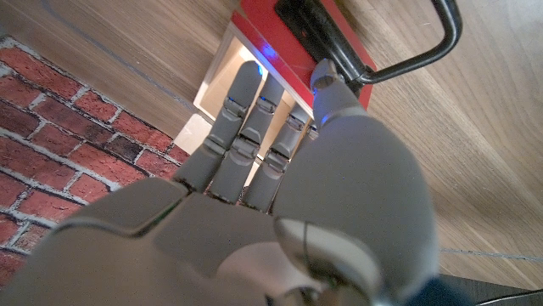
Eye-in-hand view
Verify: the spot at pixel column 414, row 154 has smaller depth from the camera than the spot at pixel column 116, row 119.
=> Yep
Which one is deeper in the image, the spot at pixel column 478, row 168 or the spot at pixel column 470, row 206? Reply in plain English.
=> I'd go with the spot at pixel column 470, row 206.
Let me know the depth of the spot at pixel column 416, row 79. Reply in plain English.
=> 8.4 inches, roughly.
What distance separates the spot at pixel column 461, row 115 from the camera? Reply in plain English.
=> 8.9 inches.
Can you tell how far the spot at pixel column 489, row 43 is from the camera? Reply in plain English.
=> Maybe 6.6 inches.
